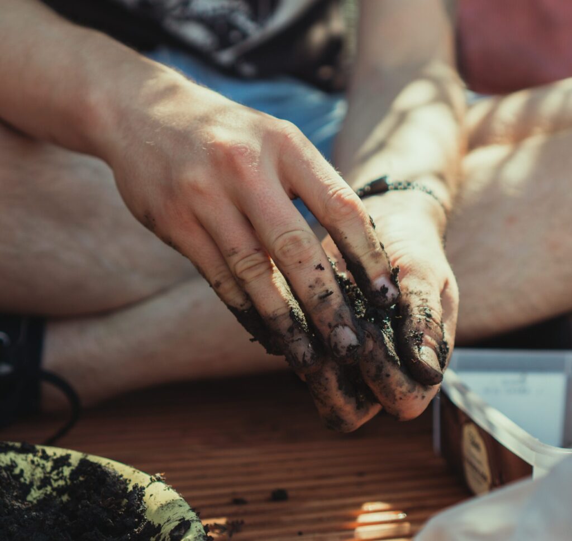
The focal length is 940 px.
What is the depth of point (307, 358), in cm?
53.7
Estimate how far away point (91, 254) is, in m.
0.77
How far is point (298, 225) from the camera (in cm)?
52.9
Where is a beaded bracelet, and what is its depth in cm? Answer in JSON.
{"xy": [395, 186], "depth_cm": 66.7}
